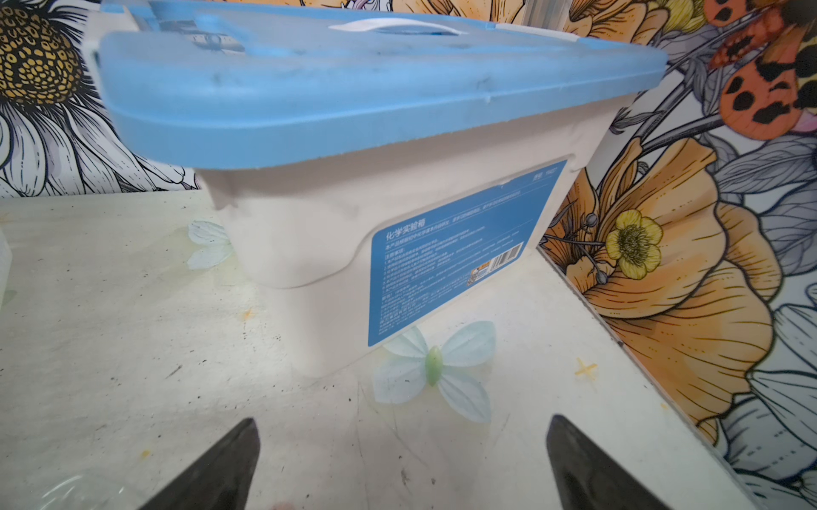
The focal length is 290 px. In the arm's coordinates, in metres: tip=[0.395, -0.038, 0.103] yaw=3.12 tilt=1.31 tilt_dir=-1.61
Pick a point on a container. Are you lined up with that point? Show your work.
Container: at (415, 124)
Where the gripper would land if lowered straight down: (392, 502)
Gap right in the picture ≈ 0.000 m
Gap up in the picture ≈ 0.062 m
Picture right, in the arm's axes = (cos(yaw), sin(yaw)) = (cos(3.12), sin(3.12)) = (-1.000, 0.022)
Picture up, in the arm's axes = (-sin(yaw), cos(yaw)) = (-0.022, -1.000)
Move = gap right × picture right + gap up × picture up = 0.000 × (-1.000, 0.022) + 0.062 × (-0.022, -1.000) = (-0.001, -0.062) m
Goal = tip + move = (0.395, -0.038) + (-0.001, -0.062) = (0.394, -0.100) m
Distance to move = √((-0.001)² + (-0.062)²) = 0.062 m
Lined up (within 0.02 m)? 0.062 ≥ 0.02, so no
